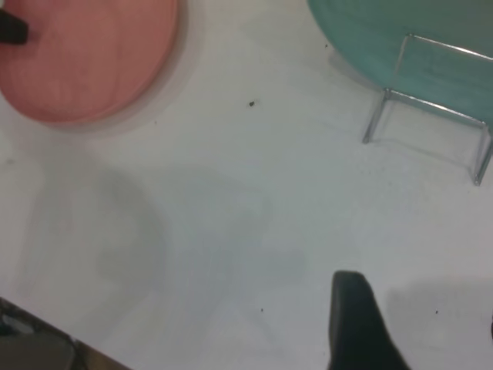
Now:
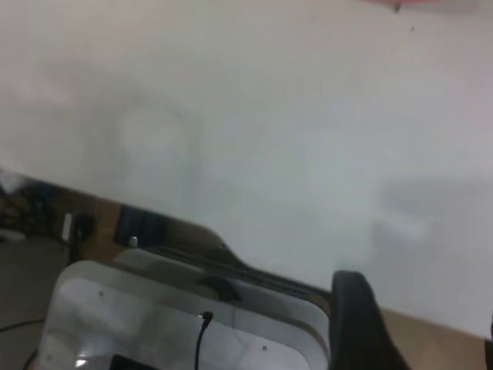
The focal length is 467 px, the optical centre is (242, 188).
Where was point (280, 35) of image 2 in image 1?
[331, 192]
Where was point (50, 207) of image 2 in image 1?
hidden
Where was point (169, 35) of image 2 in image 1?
[206, 174]
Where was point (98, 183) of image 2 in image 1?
[97, 331]
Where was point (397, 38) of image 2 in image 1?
[473, 217]
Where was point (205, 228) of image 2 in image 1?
out of view
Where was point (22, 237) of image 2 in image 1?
[31, 332]
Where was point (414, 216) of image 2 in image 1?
out of view
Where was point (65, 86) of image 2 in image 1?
[85, 213]
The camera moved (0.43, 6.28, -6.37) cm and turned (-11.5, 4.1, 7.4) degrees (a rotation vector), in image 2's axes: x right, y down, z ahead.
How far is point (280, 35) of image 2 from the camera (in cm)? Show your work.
Same point in image 1: (331, 192)
Lens distortion: small
With the camera's turn undone = (331, 192) rotated by (11.5, -4.1, -7.4) degrees = (292, 88)
Shift in y = 88 − 35 = 53 px
Pixels from centre = 88 − 188 = -100 px
Depth = (focal length × move down − pixels from centre × move ahead) ÷ shift = (467 × 6.28 − (-100) × (-6.37)) ÷ 53 = (2932.76 − 637) ÷ 53 = 2295.76 ÷ 53 = 43.3 cm
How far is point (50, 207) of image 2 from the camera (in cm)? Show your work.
Same point in image 1: hidden, so can't triangulate
Estimated depth ≈ 139.2 cm
